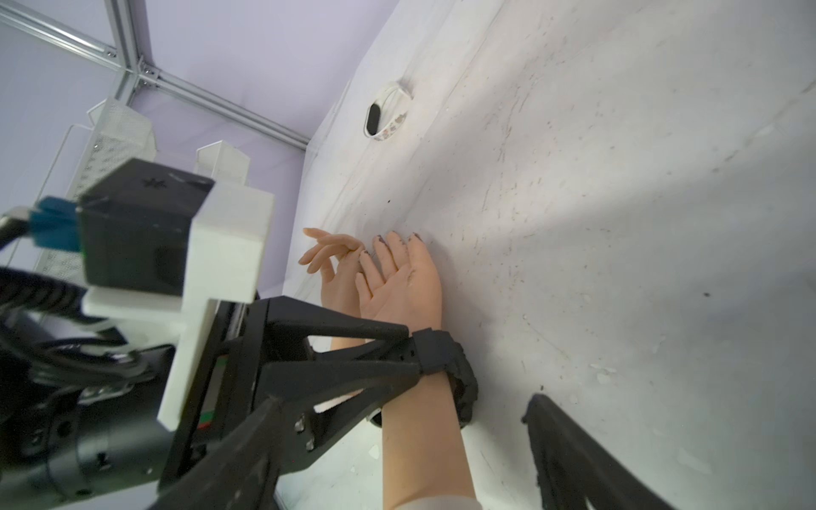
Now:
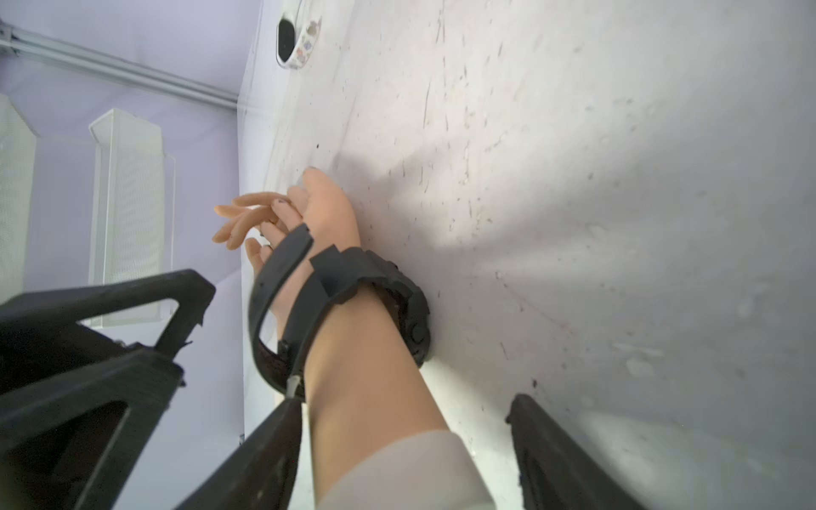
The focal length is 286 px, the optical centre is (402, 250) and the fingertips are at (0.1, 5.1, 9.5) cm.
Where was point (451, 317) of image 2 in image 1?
[488, 341]
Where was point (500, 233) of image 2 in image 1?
[528, 290]
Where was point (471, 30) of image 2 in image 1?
[522, 163]
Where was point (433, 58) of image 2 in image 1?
[494, 170]
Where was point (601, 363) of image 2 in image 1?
[582, 375]
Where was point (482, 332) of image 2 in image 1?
[510, 353]
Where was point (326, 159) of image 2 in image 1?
[395, 213]
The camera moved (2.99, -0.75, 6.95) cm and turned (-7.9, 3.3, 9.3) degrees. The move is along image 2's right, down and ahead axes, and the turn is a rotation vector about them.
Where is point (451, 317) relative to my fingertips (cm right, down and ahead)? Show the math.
Match in image 1: (488, 341)
Lens distortion: small, but non-square pixels can throw off triangulation
Estimated depth ≈ 13.0 cm
Right of the camera = (x − centre x) × depth / focal length = (451 − 402) × 13.0 / 286 = 2.2 cm
Down from the camera = (y − centre y) × depth / focal length = (317 − 250) × 13.0 / 286 = 3.0 cm
Offset = (right, down, depth) − fingertips = (2.2, 3.0, 13.0) − (0.1, 5.1, 9.5) = (2.1, -2.1, 3.5) cm
Is that point where the fingertips would close? no
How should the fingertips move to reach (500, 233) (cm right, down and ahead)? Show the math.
Match in image 1: (528, 290)
Lens distortion: small
With the camera's turn undone = (528, 290) rotated by (7.9, -3.3, -9.3) degrees = (510, 231)
Parallax in x = 510 − 500 = 10 px
Pixels from centre = 510 − 402 = 108 px
Depth = (focal length × move right − pixels from centre × move ahead) / parallax = (286 × 2.99 − 108 × 6.95) / 10 = (855.14 − 750.6) / 10 = 104.54 / 10 = 10.5 cm
Right of the camera = (x − centre x) × depth / focal length = (500 − 402) × 10.5 / 286 = 3.6 cm
Down from the camera = (y − centre y) × depth / focal length = (233 − 250) × 10.5 / 286 = -0.6 cm
Offset = (right, down, depth) − fingertips = (3.6, -0.6, 10.5) − (0.1, 5.1, 9.5) = (3.5, -5.7, 1.0) cm
Is that point where the fingertips would close? no
